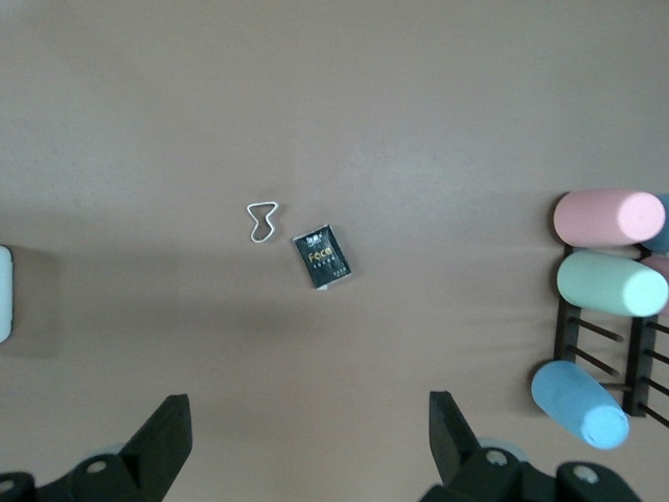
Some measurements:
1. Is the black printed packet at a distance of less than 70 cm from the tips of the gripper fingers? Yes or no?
yes
